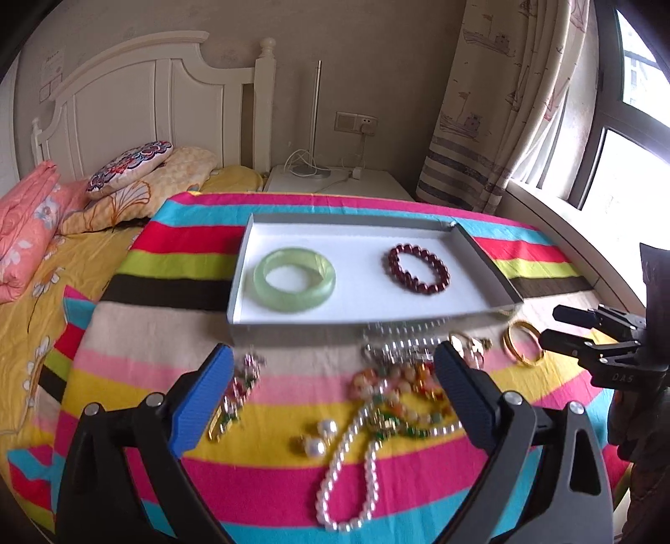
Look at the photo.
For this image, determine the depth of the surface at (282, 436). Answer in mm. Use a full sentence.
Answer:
The range from the camera to the surface at (282, 436) is 145 millimetres.
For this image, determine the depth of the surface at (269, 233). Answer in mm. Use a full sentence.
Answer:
The range from the camera to the surface at (269, 233) is 311 millimetres.
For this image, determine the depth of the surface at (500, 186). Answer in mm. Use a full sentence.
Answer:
The range from the camera to the surface at (500, 186) is 584 millimetres.
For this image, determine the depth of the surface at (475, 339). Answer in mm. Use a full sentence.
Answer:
The range from the camera to the surface at (475, 339) is 220 millimetres.
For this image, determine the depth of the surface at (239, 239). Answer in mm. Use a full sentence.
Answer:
The range from the camera to the surface at (239, 239) is 308 millimetres.
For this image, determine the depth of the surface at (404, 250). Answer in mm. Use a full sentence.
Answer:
The range from the camera to the surface at (404, 250) is 317 millimetres.
